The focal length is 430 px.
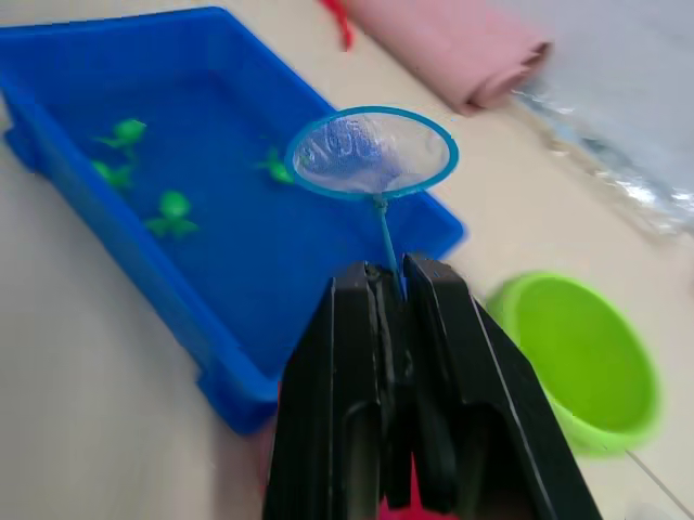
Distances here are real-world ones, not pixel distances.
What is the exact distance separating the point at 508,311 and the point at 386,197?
154 millimetres

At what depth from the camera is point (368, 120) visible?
0.209m

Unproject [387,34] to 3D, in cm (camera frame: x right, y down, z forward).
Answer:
(5.4, -30.3, 57.6)

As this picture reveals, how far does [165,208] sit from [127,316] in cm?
8.3

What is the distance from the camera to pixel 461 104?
0.579 meters

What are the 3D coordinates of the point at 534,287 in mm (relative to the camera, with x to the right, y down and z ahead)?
(134, 23, 305)

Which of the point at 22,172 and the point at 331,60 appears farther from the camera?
the point at 331,60

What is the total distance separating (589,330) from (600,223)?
0.337 m

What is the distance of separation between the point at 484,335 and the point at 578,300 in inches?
11.11

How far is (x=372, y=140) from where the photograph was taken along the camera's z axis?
0.668 feet

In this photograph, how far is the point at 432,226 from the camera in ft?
1.083

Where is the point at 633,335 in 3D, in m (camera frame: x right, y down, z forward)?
(0.199, 0.055, 0.291)

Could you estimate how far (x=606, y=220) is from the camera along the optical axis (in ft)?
1.922

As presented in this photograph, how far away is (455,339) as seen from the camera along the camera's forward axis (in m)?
0.064

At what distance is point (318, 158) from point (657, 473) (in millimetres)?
400

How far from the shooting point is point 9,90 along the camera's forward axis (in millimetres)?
257

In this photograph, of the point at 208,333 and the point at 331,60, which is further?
the point at 331,60

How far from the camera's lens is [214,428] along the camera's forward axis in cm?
25.7

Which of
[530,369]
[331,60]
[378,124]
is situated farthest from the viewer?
[331,60]

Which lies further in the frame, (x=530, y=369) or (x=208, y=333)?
(x=208, y=333)

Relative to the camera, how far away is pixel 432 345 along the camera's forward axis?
0.065m

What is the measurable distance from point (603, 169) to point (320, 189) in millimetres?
592

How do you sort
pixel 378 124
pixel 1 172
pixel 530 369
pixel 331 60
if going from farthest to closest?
pixel 331 60
pixel 1 172
pixel 378 124
pixel 530 369
